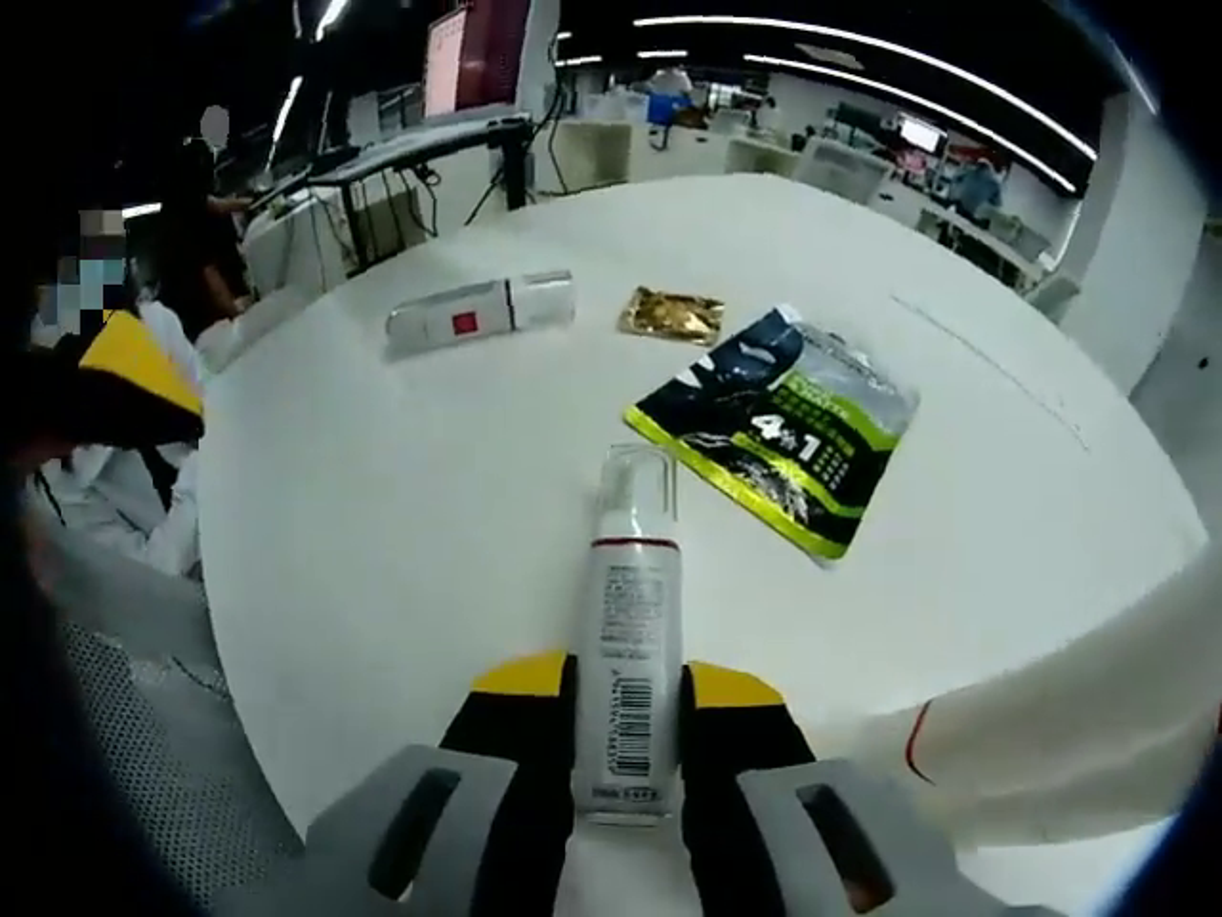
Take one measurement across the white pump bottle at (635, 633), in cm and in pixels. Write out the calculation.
Real size: about 2.8 cm
Opposite edges: (579, 631), (681, 636)
Size in pixels = sqrt((681 - 579)^2 + (636 - 631)^2) = 102 px
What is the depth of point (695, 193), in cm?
50.5
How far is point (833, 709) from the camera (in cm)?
11.2
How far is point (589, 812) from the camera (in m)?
0.073
